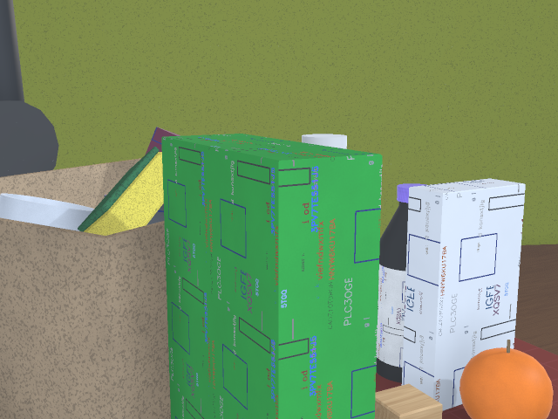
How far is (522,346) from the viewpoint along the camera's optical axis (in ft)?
2.213

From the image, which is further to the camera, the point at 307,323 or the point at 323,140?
the point at 323,140

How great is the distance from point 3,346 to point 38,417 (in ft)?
0.194

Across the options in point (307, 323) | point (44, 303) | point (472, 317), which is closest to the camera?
point (307, 323)

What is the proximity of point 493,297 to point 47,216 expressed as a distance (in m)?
0.396

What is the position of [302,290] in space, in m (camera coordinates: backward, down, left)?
(-0.315, 0.039, -0.011)

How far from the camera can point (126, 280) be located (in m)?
0.430

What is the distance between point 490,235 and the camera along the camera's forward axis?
537 millimetres

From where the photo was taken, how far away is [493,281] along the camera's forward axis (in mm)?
549

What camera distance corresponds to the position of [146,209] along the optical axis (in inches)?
23.08

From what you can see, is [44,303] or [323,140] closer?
[323,140]

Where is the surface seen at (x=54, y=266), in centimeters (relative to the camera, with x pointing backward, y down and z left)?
(-44.1, 3.8, 15.1)

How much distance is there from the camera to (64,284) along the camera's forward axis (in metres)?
0.438

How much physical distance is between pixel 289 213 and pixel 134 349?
19.6cm

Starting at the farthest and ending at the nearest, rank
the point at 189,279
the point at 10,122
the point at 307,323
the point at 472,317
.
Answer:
the point at 10,122
the point at 472,317
the point at 189,279
the point at 307,323

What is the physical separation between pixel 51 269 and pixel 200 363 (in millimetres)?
124

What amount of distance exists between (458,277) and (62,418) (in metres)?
0.316

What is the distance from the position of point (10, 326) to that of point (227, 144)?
231mm

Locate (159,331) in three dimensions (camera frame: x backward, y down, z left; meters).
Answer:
(-0.462, 0.086, 0.084)

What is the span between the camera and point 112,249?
0.417m

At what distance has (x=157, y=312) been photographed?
45.9cm

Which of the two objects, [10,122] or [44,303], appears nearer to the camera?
[44,303]

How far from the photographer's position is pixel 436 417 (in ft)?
1.585
